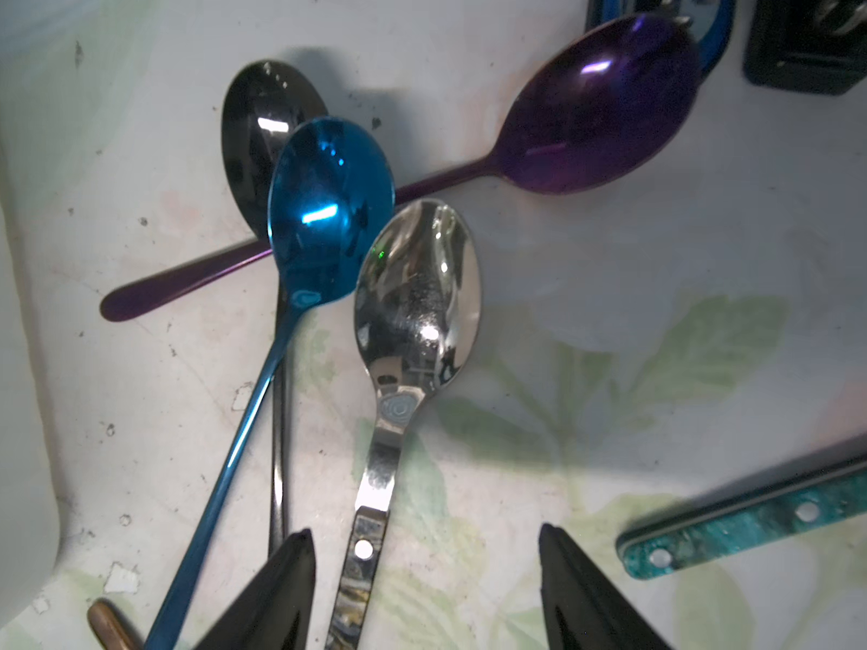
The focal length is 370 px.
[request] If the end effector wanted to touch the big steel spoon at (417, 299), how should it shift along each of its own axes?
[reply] Looks like 0.0 centimetres to the right, 4.9 centimetres up and 3.5 centimetres forward.
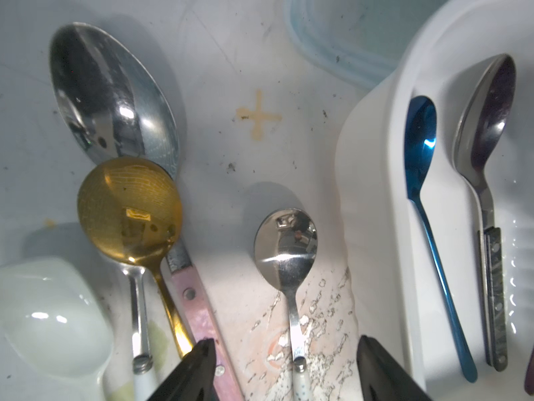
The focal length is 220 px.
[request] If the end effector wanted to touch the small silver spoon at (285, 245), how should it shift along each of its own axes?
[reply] Looks like 0.1 centimetres to the left, 2.3 centimetres up and 2.9 centimetres forward.
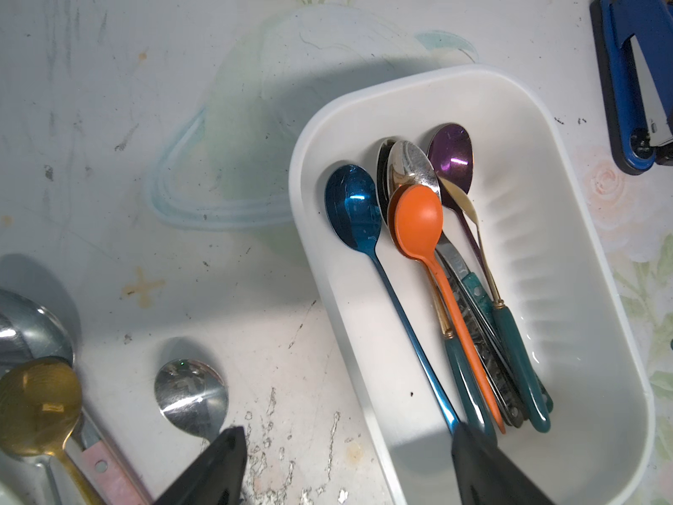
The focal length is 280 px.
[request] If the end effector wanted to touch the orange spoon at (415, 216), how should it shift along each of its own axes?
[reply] Looks like 4.2 centimetres to the right, 3.2 centimetres up and 11.6 centimetres forward.
